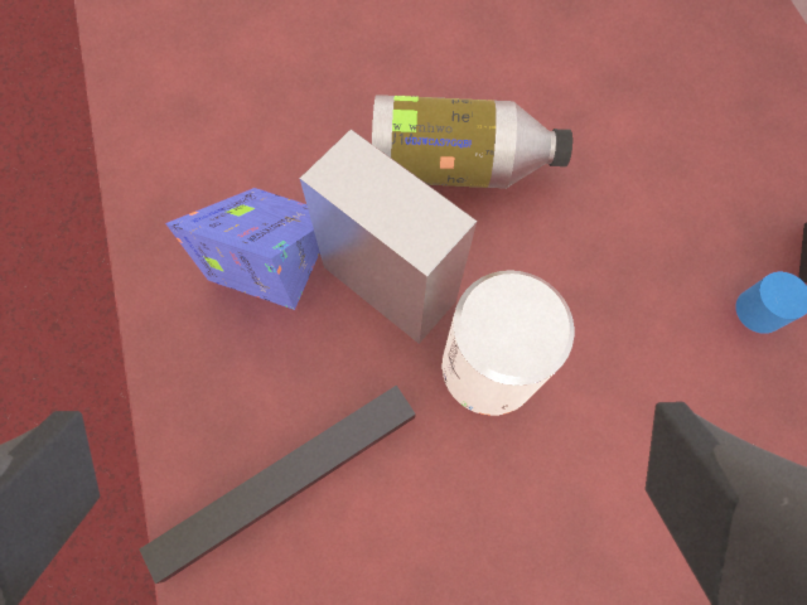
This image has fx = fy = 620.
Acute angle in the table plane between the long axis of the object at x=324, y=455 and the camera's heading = 55°
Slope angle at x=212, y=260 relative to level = 90°
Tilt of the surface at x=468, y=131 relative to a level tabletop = 20°
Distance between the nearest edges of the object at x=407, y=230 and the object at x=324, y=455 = 4 centimetres
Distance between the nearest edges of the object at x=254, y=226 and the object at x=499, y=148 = 4 centimetres
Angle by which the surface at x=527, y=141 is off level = 43°
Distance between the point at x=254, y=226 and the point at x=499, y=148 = 20 centimetres
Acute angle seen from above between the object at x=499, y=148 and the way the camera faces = 89°
